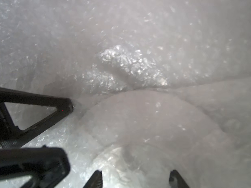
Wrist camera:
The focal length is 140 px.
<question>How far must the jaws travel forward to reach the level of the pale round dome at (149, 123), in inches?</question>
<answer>1.8 in.</answer>
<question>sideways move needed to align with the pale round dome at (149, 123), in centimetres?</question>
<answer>Right by 1.2 cm.</answer>
